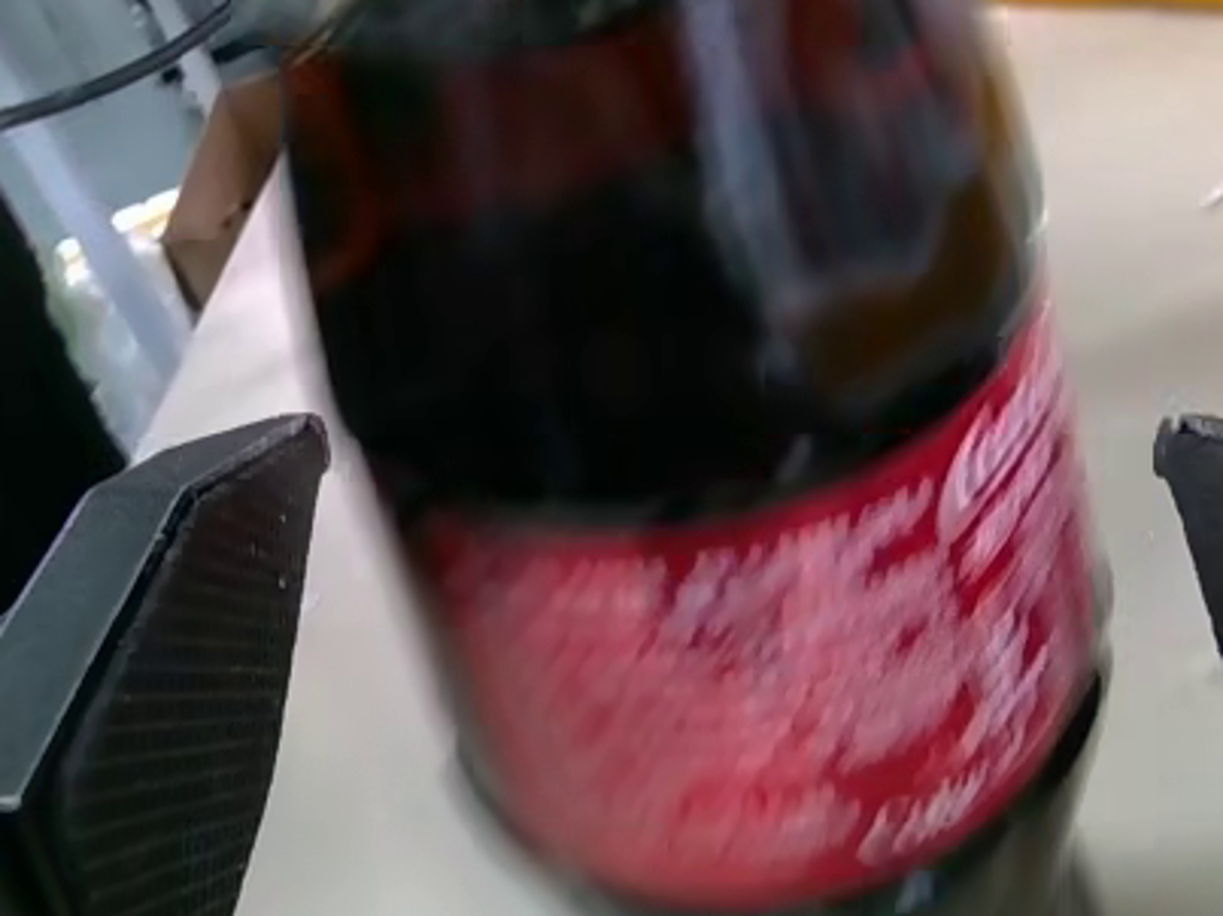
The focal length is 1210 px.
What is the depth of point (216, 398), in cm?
30.5
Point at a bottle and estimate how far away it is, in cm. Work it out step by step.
Pixel: (845, 705)
Edges: (355, 438), (1045, 310)
Apparent size = sqrt((1045 - 355)^2 + (438 - 310)^2) = 702 px
Actual size ≈ 4.7 cm
Depth = focal length * actual size / apparent size = 1210 * 4.7 / 702 = 8.1 cm
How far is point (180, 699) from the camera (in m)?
0.072
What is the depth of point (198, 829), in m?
0.073
